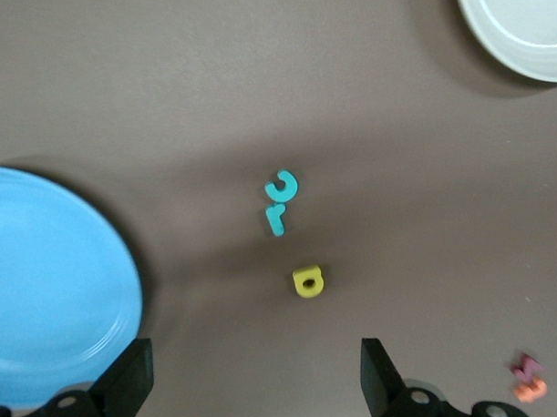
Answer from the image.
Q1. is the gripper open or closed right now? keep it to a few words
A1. it's open

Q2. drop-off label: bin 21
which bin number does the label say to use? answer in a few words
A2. bin 21

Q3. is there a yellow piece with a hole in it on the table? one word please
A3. yes

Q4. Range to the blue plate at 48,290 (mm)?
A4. ~280 millimetres

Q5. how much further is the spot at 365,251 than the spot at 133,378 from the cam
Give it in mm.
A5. ~176 millimetres

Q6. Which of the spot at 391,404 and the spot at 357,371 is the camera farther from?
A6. the spot at 357,371

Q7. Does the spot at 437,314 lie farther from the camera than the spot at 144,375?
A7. yes

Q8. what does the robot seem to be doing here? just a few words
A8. sorting small pieces onto plates

